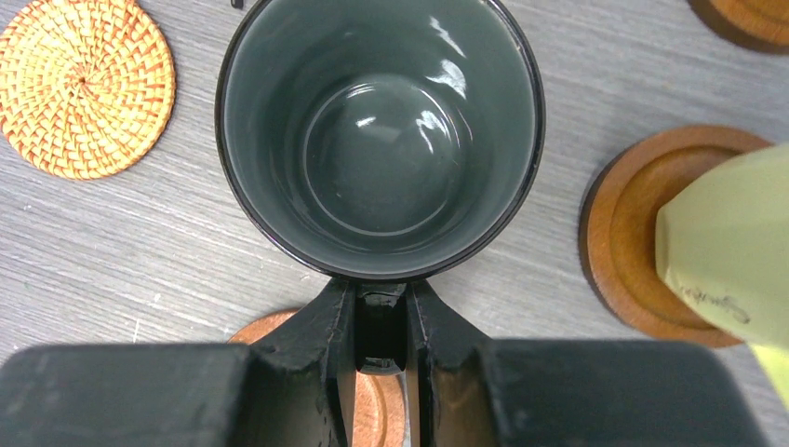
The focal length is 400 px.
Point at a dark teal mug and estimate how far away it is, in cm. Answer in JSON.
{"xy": [381, 102], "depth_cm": 14.0}
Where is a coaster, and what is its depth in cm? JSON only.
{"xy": [86, 60], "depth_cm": 22.3}
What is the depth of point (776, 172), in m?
0.127
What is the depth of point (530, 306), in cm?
21.1
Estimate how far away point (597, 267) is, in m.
0.199
